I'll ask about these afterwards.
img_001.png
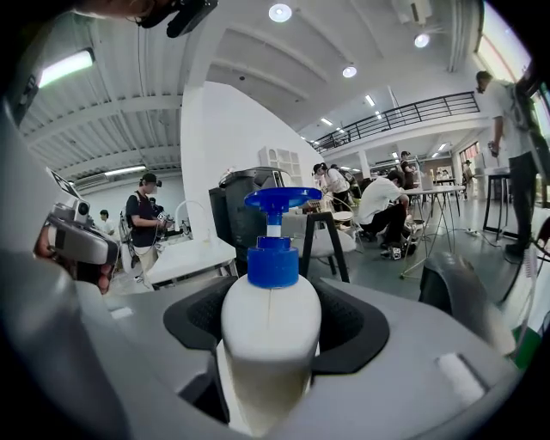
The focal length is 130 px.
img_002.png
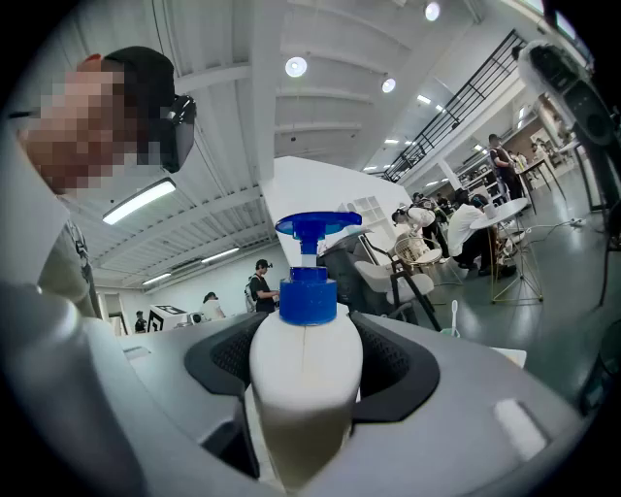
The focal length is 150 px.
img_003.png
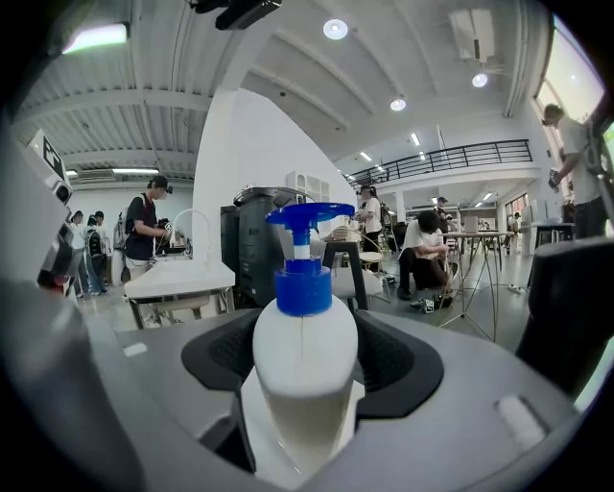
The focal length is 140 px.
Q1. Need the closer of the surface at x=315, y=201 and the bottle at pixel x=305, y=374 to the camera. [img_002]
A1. bottle at pixel x=305, y=374

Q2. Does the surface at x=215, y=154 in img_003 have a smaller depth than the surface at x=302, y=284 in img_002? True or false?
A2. False

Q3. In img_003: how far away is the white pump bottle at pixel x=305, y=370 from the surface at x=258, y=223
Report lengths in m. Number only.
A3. 1.054

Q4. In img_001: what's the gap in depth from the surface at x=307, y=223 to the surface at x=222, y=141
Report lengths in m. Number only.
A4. 1.472

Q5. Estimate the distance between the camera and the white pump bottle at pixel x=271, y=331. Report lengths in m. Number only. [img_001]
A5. 0.054

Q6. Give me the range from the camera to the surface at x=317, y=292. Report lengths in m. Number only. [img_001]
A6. 0.078

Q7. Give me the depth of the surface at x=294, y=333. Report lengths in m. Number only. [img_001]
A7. 0.053

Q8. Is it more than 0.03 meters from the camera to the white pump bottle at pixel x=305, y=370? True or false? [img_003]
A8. True

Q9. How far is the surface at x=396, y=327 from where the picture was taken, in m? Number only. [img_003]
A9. 0.062

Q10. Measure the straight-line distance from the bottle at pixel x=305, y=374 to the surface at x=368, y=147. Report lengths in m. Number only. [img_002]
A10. 7.676

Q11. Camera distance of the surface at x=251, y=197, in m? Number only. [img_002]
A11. 2.447

